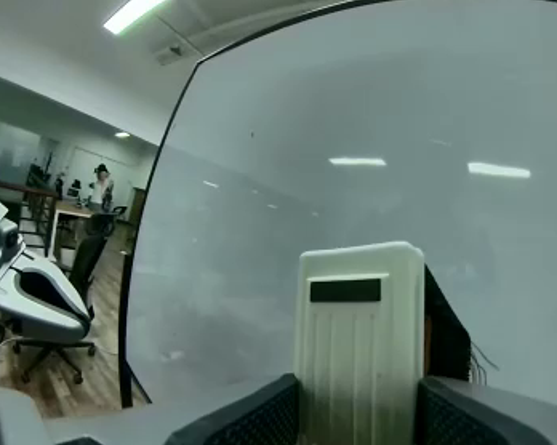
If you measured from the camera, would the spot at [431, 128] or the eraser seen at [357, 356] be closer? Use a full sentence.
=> Checking the spot at [431, 128] against the eraser seen at [357, 356], the one with less depth is the eraser seen at [357, 356].
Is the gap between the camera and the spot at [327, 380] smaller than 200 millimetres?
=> yes
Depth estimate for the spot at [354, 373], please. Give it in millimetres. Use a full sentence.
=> Looking through the camera, the spot at [354, 373] is about 84 millimetres away.
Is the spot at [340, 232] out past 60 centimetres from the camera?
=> no
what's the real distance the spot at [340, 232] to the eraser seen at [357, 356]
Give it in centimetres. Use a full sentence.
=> A string stretched from the spot at [340, 232] to the eraser seen at [357, 356] would measure 17.4 centimetres.
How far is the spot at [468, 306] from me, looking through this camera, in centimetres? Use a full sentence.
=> The spot at [468, 306] lies at roughly 14.9 centimetres from the camera.
